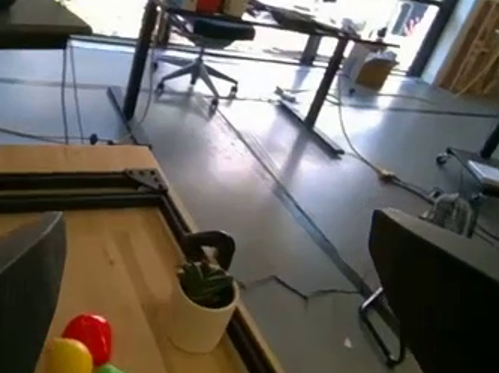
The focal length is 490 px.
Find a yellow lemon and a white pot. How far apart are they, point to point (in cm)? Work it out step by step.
Yellow lemon: pixel (68, 358), depth: about 48.0 cm
White pot: pixel (197, 322), depth: about 54.2 cm
Difference across the image: about 13.1 cm
Depth difference = 54.2 - 48.0 = 6.2 cm
Distance = sqrt(difference across the image^2 + depth difference^2) = sqrt(13.1^2 + 6.2^2) = 14.5 cm
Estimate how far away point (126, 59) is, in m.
3.81
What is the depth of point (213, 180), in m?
2.59
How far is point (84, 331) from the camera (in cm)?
52.2
